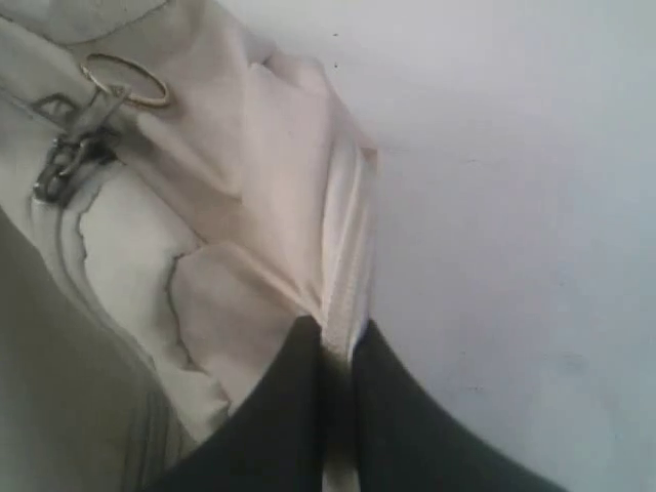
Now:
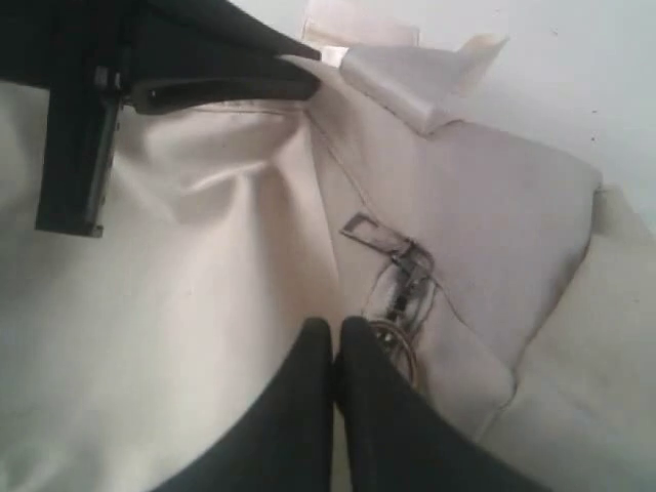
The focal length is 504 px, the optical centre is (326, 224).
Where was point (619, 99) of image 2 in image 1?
[352, 24]
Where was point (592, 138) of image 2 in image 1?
[329, 68]
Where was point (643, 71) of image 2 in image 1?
out of view
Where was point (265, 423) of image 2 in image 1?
on the gripper
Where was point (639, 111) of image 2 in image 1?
[371, 36]
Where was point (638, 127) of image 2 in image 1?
[371, 54]
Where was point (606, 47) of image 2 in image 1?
out of view
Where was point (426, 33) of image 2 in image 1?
out of view
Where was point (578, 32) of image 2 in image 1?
out of view
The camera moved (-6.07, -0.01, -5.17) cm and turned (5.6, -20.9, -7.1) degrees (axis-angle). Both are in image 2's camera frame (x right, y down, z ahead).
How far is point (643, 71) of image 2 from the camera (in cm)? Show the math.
Match in image 1: out of view, so can't triangulate
Depth by eye ~ 38.2 cm
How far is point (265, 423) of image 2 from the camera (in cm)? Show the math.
Match in image 1: it moves with the camera, so can't triangulate
Depth by eye ~ 7.6 cm
